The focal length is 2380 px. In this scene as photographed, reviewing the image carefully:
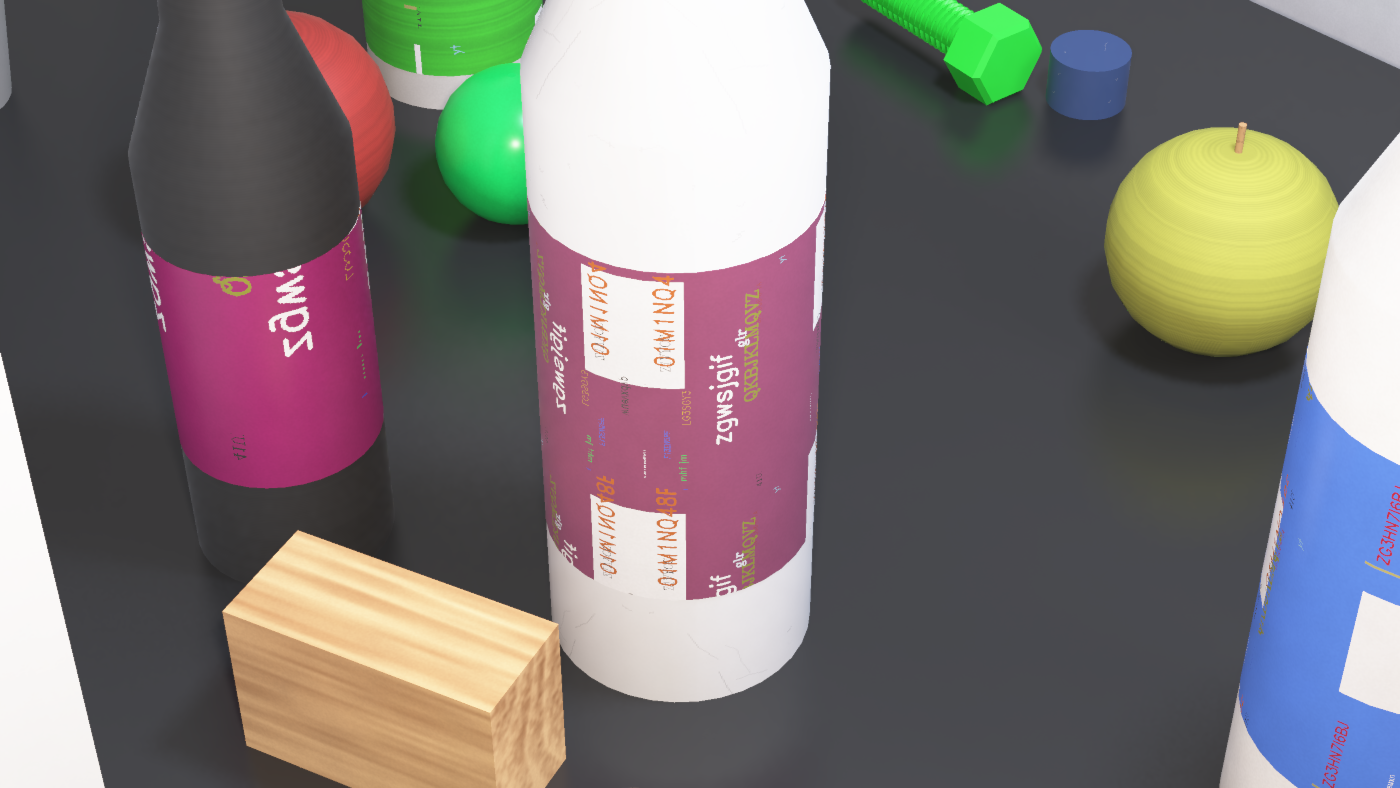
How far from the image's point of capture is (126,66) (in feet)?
3.071

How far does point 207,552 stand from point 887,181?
296 millimetres

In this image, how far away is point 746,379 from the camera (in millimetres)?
602

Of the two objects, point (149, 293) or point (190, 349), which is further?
point (149, 293)

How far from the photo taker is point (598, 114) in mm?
555

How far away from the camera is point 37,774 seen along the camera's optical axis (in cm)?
50.4

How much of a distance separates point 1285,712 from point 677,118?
209mm

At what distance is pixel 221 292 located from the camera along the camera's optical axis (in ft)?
2.091

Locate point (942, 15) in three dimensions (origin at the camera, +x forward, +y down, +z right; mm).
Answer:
(921, -147, 94)

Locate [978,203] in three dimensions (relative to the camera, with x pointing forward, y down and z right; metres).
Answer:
(0.861, -0.069, 0.101)

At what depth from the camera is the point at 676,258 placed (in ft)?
1.880

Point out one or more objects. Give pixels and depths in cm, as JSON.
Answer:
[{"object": "block", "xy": [393, 675], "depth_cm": 60.7}]

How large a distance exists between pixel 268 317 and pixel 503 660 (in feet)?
0.380

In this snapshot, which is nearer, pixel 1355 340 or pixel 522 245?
pixel 1355 340

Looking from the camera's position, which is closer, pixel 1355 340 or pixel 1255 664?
pixel 1355 340

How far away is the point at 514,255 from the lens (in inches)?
32.96

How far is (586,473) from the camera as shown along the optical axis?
2.060ft

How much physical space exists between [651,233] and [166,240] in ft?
0.479
